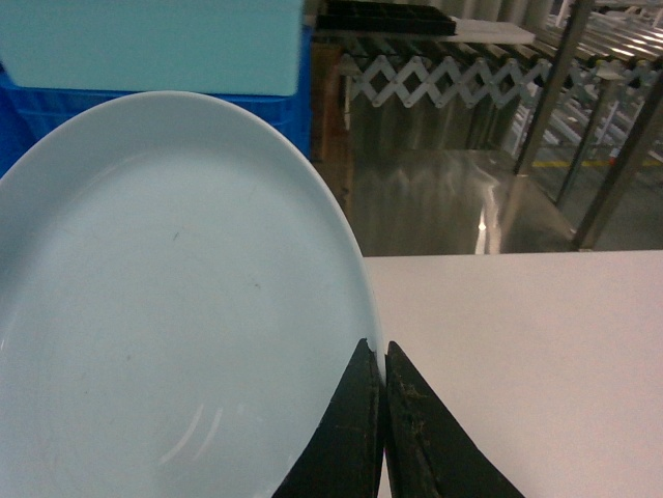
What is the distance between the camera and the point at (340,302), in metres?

Depth: 0.107 m.

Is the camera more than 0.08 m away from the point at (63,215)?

Yes.

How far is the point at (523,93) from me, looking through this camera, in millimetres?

1477 mm or so.

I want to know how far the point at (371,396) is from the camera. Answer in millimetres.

Estimated at 78 mm.

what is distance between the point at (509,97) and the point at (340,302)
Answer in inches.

That's roughly 63.5 in.

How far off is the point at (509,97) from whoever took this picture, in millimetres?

Roughly 1480 mm.

